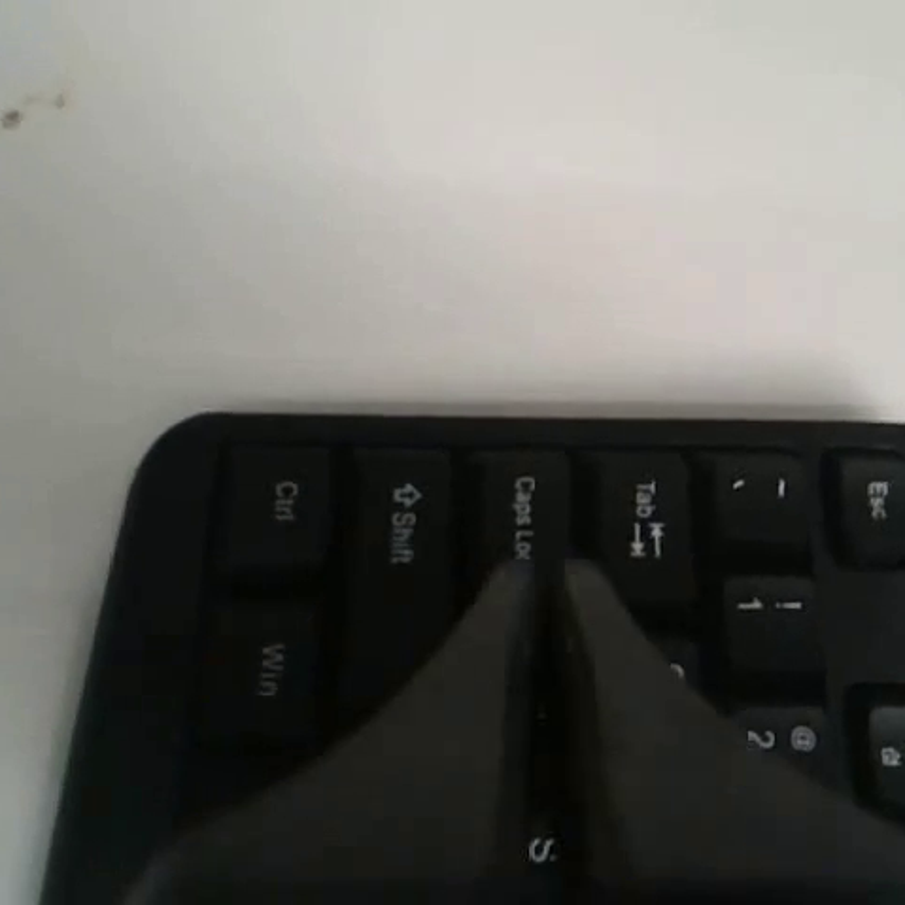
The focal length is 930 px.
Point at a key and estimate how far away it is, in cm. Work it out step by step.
Pixel: (403, 596)
Opposite edges: (351, 581), (453, 589)
Apparent size = √((453 − 351)² + (589 − 581)²) = 102 px
Actual size ≈ 1.5 cm
Distance = focal length × actual size ÷ apparent size = 930 × 1.5 ÷ 102 = 13.7 cm
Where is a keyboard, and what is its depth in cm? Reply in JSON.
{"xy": [802, 562], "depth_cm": 14.8}
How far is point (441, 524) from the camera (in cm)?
14.5
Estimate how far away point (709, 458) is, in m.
0.152
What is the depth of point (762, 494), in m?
0.150
